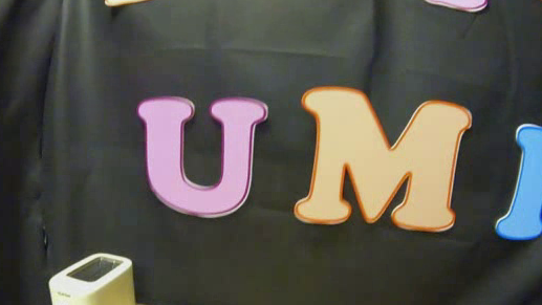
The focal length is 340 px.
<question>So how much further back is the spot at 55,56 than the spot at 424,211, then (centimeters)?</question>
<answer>15.6cm.</answer>
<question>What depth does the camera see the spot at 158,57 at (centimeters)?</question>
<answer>72.1cm.</answer>
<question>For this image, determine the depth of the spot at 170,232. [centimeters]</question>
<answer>72.9cm.</answer>
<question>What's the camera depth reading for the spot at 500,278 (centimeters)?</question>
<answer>60.1cm.</answer>
